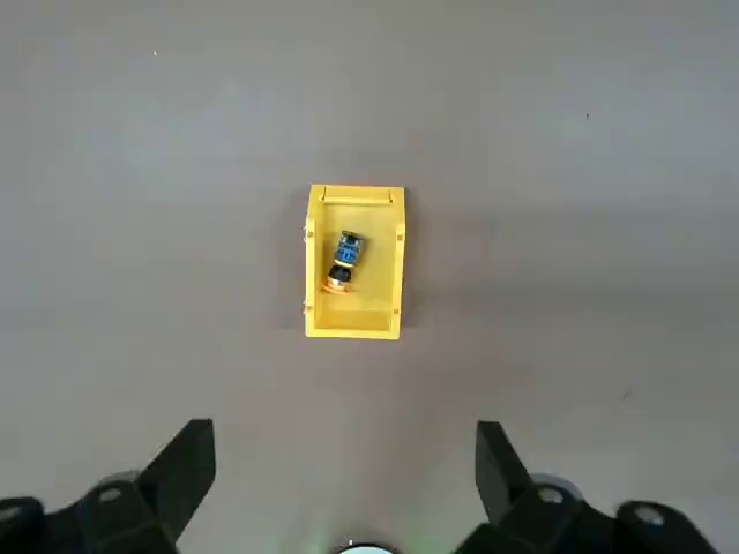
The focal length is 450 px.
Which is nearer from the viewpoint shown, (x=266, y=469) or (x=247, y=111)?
(x=247, y=111)

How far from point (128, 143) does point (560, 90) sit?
53.8 centimetres

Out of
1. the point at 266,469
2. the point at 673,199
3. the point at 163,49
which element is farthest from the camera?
the point at 266,469

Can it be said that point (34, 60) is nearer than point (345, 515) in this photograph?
Yes

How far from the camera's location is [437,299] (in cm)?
60.8

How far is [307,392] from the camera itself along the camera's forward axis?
640 mm

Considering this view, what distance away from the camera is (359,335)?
543 millimetres

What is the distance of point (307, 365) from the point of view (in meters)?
0.63

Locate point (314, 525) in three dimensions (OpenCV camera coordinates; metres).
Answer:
(-0.089, 0.378, 0.694)

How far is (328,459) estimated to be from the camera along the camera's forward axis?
26.24 inches

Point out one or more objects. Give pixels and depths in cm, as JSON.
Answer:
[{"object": "yellow box", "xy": [377, 307], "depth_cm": 60.3}]

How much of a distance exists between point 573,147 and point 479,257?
0.18m

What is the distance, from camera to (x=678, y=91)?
54.7 cm

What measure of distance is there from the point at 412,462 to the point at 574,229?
0.41m

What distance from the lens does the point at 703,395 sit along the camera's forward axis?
648 mm

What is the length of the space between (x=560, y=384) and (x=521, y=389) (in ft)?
0.19

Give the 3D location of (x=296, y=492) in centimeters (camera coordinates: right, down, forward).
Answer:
(-11.5, 31.9, 68.0)

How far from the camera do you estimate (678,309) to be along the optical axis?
0.62 meters
